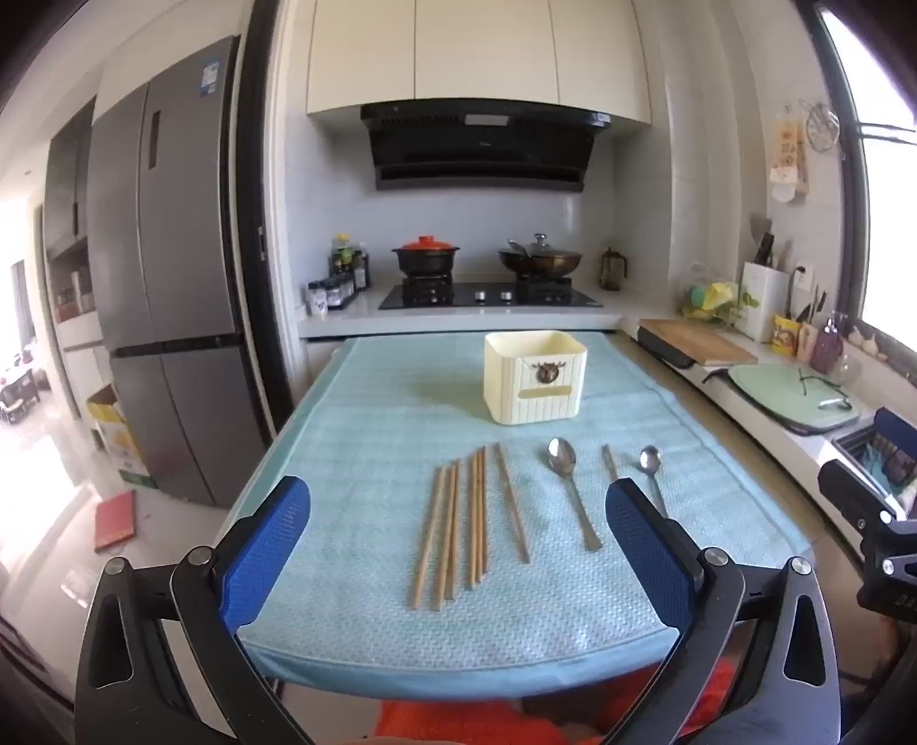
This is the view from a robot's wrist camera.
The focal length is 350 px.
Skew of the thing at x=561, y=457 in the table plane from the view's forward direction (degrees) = 2°
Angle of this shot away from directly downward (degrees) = 66°
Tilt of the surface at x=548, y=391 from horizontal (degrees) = 88°
